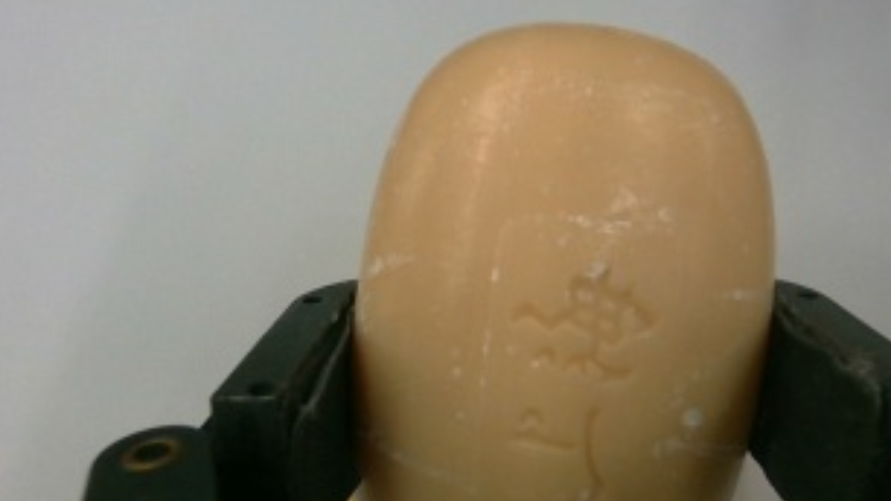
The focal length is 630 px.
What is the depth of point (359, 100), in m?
0.235
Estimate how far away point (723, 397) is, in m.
0.081
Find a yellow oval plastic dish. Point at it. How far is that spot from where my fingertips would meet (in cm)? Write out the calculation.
Where the fingertips would meet: at (557, 319), depth ≈ 11.4 cm
Yellow oval plastic dish: at (560, 313), depth ≈ 7.4 cm
Forward = object depth - fingertip depth = 7.4 - 11.4 = -4.0 cm
Right of the fingertips ≈ -0.3 cm
Down from the fingertips ≈ -0.3 cm
Distance = √(forward² + right² + down²) = √((-4.0)² + (-0.3)² + (-0.3)²) = 4.0 cm
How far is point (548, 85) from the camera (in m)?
0.077
